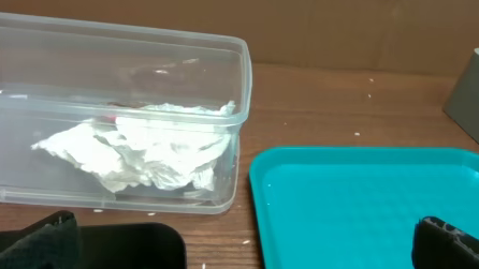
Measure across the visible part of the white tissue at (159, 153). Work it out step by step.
True size ≈ 13.8 cm
Edge pixels: (54, 156), (223, 152)
Size in the image = √((223 - 54)² + (156 - 152)²) = 169 px
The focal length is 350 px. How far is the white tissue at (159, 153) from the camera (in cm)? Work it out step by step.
Distance from the camera = focal length · true size / size in the image = 350 · 13.8 / 169 = 28.6 cm
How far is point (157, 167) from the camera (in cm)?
30.2
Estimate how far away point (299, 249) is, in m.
0.290
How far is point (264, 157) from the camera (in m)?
0.369
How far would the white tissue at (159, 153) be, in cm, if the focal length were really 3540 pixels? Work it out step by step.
Distance from the camera = focal length · true size / size in the image = 3540 · 13.8 / 169 = 289.1 cm
